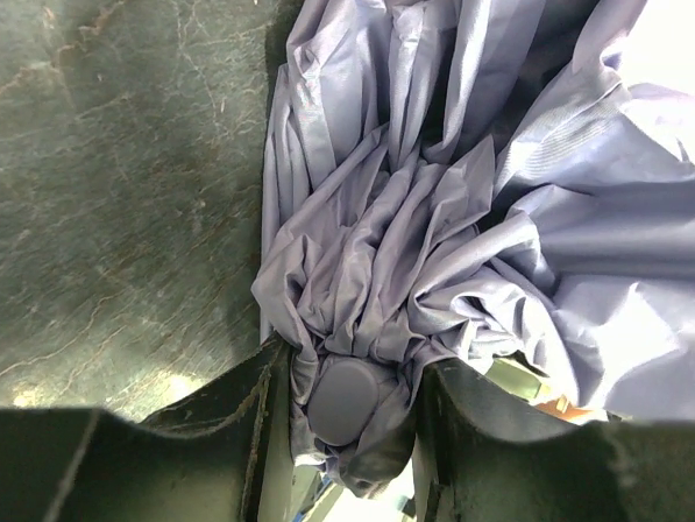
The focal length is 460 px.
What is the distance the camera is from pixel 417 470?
0.111m

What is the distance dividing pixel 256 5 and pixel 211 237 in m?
0.066

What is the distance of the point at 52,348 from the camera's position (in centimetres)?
10.7

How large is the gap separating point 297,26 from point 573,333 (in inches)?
4.56

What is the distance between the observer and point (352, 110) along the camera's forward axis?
0.136m

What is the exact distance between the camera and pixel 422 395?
0.102 m

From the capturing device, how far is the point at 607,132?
0.364 ft

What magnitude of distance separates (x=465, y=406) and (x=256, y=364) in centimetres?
4.8

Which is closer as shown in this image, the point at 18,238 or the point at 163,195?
the point at 18,238

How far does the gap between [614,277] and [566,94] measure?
0.173ft

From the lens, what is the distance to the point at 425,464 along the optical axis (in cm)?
9.8

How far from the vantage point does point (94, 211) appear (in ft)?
0.343

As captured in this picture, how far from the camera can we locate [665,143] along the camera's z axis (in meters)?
0.110

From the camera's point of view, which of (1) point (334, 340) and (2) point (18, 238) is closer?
(2) point (18, 238)

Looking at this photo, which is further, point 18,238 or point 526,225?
point 526,225

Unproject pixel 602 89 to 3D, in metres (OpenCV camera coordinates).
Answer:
(0.059, -0.040, 0.104)

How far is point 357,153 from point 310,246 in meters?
0.035

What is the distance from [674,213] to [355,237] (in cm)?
8.5

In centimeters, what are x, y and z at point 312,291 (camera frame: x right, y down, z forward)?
(-0.9, 0.8, 11.5)

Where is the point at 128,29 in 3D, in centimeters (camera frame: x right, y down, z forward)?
(-4.6, -4.8, 9.7)

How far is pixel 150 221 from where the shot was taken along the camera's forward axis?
0.390ft
